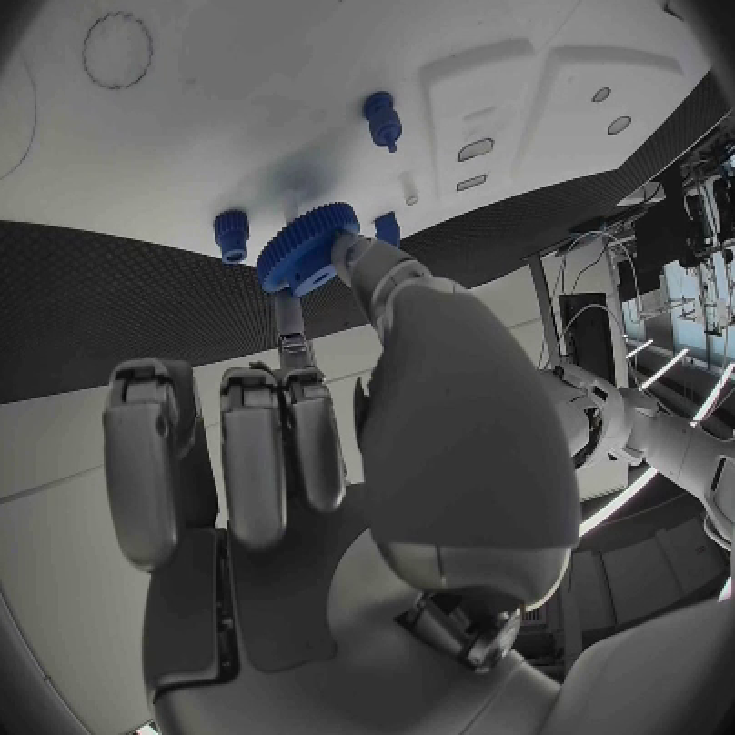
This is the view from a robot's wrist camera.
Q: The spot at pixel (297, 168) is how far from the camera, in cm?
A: 11.0 cm.
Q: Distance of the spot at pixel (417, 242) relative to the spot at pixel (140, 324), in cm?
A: 36.1 cm.
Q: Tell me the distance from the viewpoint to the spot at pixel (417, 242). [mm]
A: 290 mm.
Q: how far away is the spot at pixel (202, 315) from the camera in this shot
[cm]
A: 28.5 cm.
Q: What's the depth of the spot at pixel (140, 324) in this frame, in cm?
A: 21.9 cm.
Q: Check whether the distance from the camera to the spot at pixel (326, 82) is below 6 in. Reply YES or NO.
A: YES.
